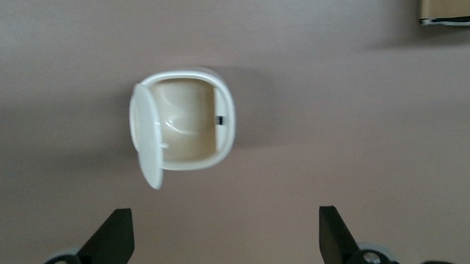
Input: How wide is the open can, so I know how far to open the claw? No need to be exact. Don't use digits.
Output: Fourteen centimetres.
